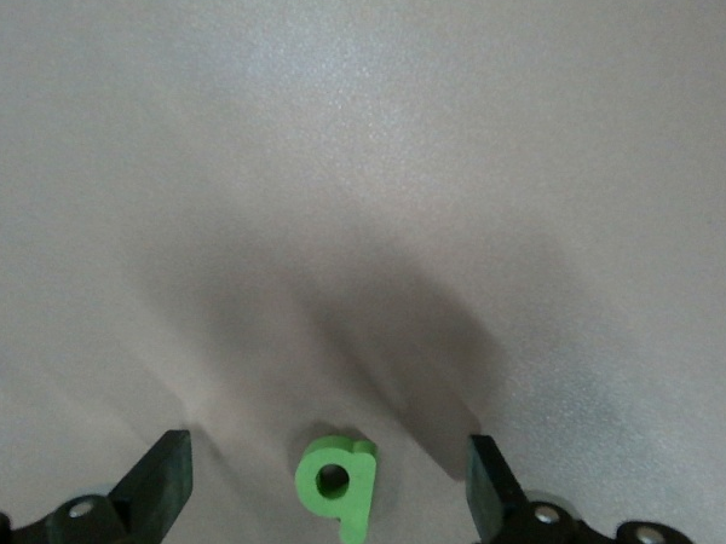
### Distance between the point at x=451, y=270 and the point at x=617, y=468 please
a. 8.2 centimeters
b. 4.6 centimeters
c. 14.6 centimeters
a.

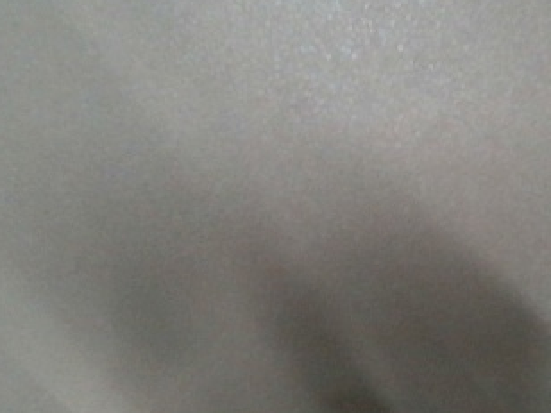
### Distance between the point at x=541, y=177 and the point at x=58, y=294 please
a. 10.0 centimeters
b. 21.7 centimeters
a.

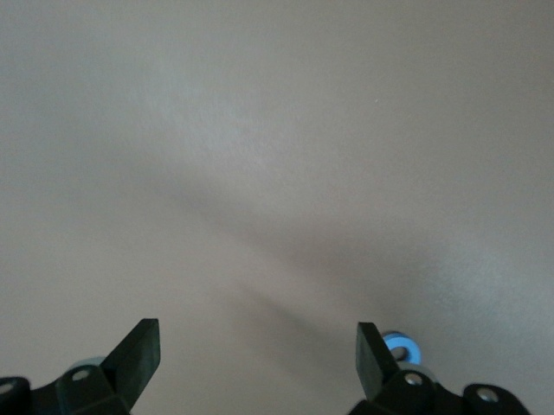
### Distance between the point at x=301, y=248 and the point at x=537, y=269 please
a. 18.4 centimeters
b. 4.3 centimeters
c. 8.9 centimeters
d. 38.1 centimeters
a.

